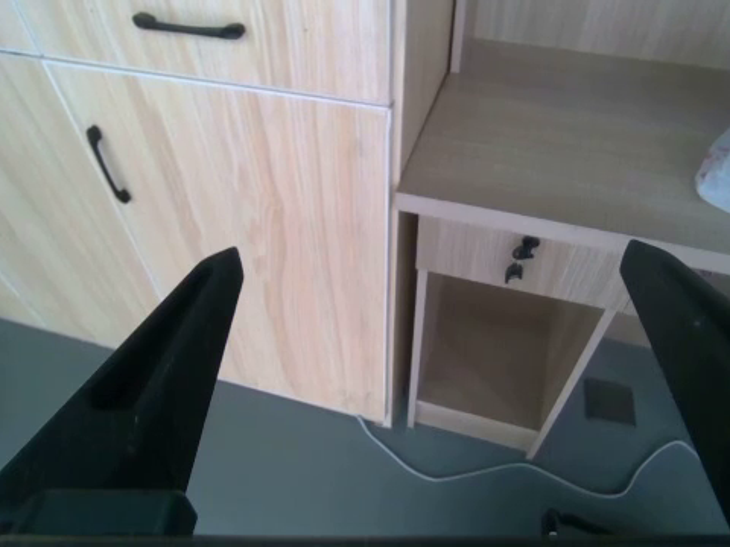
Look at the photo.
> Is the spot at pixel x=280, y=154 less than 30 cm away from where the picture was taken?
No.
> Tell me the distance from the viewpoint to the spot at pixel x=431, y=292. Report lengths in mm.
That's 826 mm.
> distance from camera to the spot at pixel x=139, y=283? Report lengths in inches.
I'd estimate 36.8 in.
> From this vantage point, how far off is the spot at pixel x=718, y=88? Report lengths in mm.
Estimated at 770 mm.
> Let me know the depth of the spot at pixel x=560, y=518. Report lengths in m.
I'd say 0.987 m.
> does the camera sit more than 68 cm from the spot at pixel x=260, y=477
Yes.
